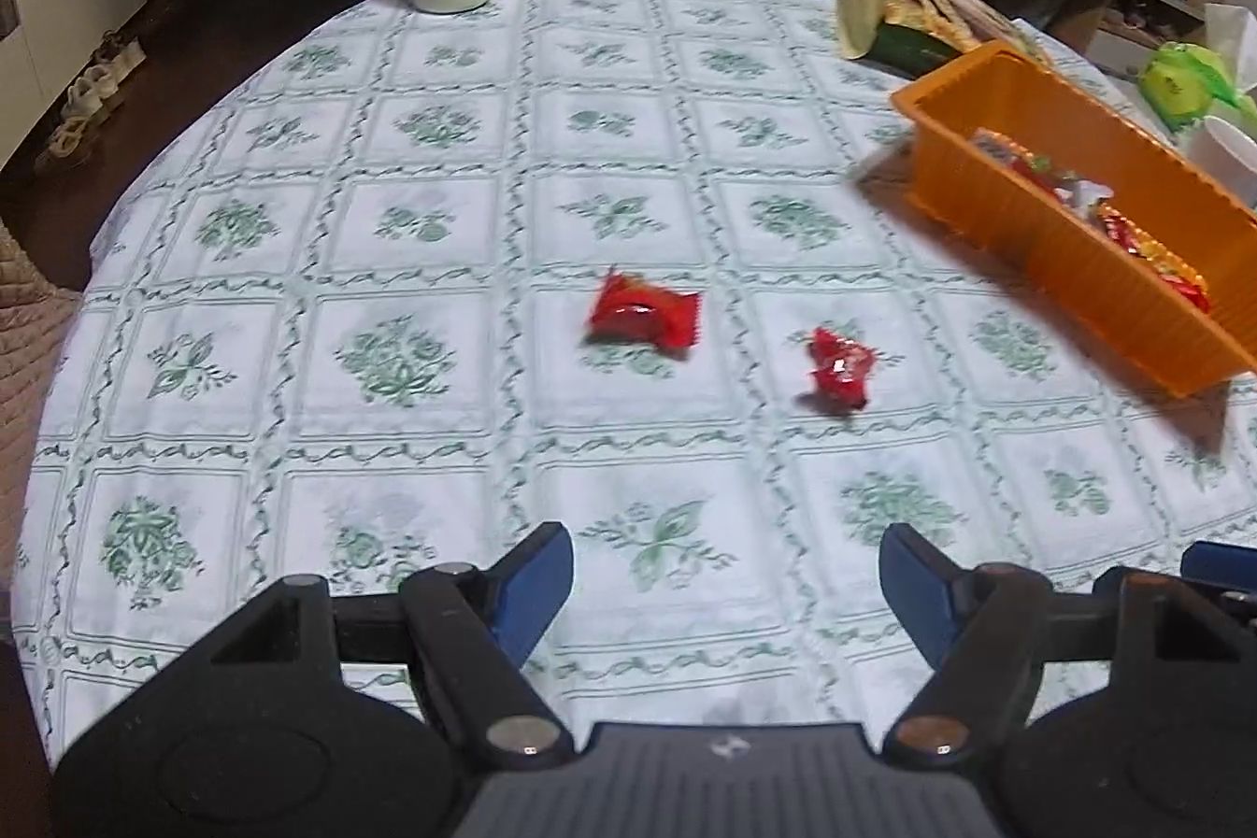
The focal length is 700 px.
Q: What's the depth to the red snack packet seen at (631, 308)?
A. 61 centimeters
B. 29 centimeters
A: B.
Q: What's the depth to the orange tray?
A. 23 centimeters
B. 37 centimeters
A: B.
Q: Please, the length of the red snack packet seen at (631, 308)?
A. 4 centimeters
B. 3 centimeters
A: A.
